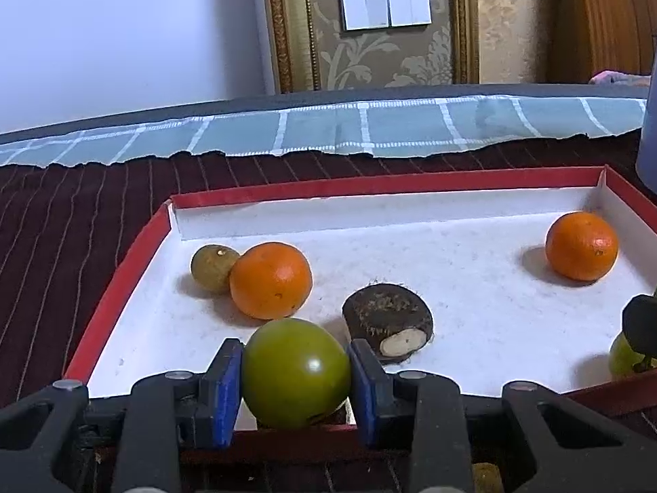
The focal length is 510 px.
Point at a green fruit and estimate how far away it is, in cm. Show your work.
Pixel: (293, 379)
Edge pixels: (295, 318), (295, 428)
Size in pixels = 428 - 318 = 110 px
Physical size: about 3.1 cm
Distance from the camera = focal length * physical size / size in pixels = 510 * 3.1 / 110 = 14.4 cm
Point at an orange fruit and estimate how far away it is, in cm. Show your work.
Pixel: (271, 281)
Edge pixels: (230, 289), (310, 272)
Size in pixels = sqrt((310 - 230)^2 + (289 - 272)^2) = 82 px
Physical size: about 4.2 cm
Distance from the camera = focal length * physical size / size in pixels = 510 * 4.2 / 82 = 26.1 cm
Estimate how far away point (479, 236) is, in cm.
31.5
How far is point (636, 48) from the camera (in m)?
0.915
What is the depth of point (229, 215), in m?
0.338
